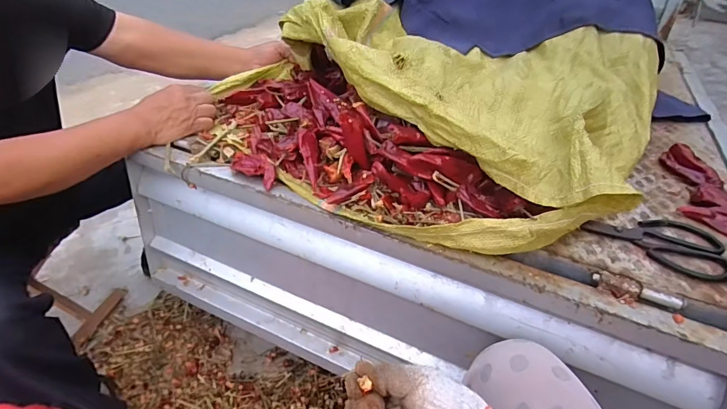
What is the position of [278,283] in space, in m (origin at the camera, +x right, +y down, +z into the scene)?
(-0.134, 0.125, 0.653)

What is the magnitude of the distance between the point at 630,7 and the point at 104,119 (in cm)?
78.7

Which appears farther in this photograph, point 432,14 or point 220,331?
point 220,331

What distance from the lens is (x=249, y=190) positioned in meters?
0.558

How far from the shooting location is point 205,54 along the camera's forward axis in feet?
2.450

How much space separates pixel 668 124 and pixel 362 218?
58.5cm

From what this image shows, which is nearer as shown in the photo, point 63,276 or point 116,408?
point 116,408

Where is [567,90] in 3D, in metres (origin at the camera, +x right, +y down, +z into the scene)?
(0.260, -0.146, 0.497)

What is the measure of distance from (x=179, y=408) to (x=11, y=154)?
0.556m

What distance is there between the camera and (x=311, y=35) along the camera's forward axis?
2.088 ft

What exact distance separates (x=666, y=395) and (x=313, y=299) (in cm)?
45.7

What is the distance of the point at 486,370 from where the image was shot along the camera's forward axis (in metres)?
0.425

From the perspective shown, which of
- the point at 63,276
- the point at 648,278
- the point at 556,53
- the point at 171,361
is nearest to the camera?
the point at 648,278

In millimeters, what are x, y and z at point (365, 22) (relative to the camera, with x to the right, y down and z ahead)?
(4, -283, 617)

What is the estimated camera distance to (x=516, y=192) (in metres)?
0.453

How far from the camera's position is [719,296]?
0.408 metres

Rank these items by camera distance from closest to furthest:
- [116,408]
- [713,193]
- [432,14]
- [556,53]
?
[713,193]
[556,53]
[432,14]
[116,408]

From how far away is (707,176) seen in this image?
545 millimetres

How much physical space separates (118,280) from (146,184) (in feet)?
1.898

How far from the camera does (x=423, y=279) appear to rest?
20.37 inches

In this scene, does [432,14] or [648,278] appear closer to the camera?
[648,278]

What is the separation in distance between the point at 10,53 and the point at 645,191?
37.55 inches

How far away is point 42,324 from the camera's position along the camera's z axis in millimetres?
624
